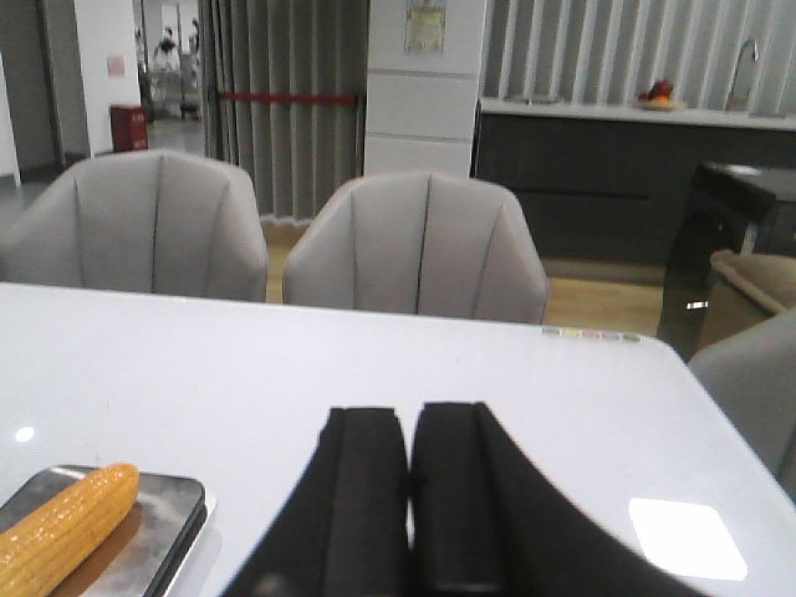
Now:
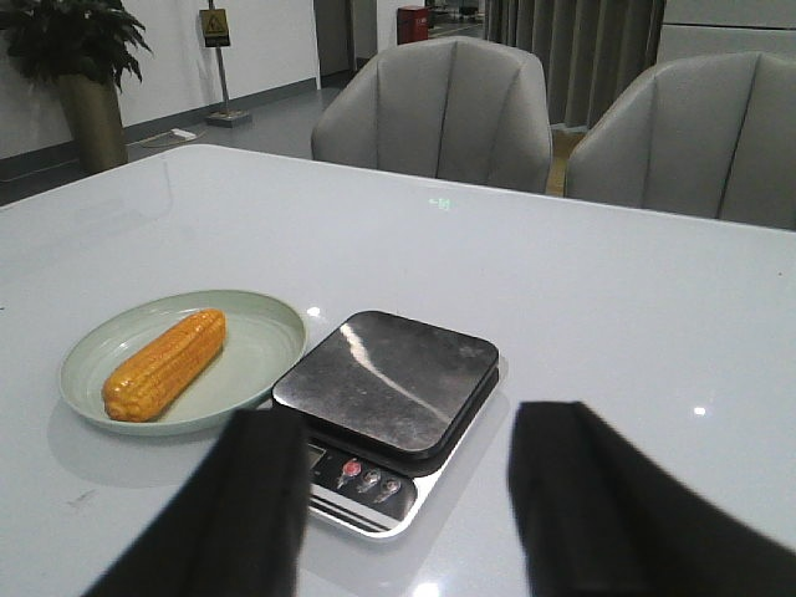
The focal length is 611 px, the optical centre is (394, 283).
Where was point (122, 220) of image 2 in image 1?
out of view
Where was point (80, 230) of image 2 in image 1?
out of view
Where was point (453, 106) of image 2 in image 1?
[165, 216]
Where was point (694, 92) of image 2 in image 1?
[383, 204]
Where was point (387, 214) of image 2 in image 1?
[88, 341]
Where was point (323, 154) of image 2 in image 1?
[13, 272]
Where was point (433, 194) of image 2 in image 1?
[143, 313]
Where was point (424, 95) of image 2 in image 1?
[132, 205]
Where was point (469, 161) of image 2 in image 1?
[187, 270]
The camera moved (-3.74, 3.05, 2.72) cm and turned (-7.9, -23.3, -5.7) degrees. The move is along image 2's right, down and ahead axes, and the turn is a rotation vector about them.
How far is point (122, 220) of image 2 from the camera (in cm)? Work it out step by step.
Same point in image 1: out of view, so can't triangulate
Estimated depth ≈ 84.8 cm
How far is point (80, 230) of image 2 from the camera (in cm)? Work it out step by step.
Same point in image 1: out of view, so can't triangulate
Estimated depth ≈ 82.0 cm
